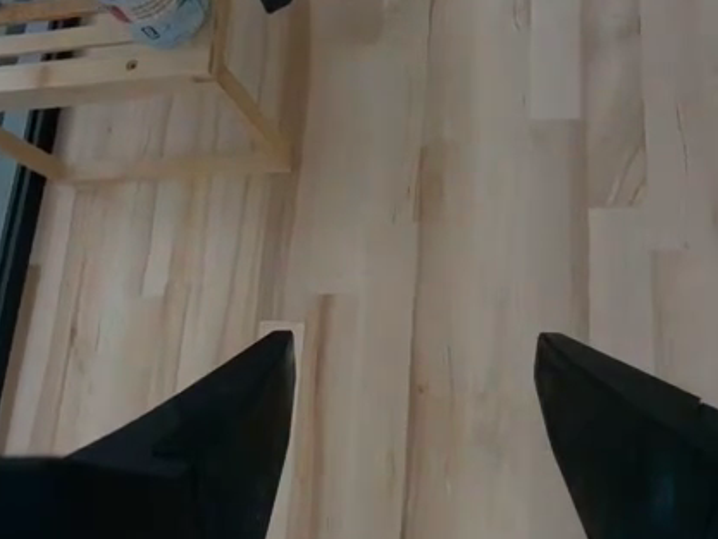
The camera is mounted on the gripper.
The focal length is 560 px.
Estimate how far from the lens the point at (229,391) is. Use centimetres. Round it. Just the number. 8
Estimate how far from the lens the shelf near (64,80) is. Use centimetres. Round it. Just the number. 38
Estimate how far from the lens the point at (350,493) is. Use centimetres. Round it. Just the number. 44
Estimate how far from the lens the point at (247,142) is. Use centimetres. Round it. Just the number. 53
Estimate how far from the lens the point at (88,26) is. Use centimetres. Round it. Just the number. 38
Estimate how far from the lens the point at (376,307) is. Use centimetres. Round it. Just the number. 47
